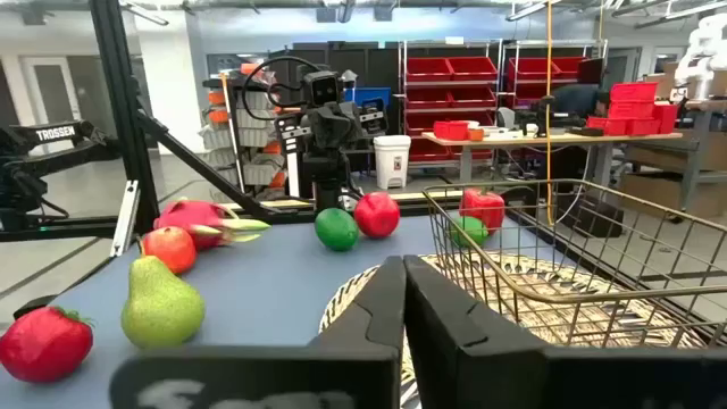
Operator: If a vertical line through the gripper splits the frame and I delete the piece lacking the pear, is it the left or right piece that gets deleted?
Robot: Right.
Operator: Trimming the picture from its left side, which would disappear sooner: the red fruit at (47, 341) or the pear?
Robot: The red fruit.
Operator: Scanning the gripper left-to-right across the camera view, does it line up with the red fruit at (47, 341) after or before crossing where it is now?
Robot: Before.
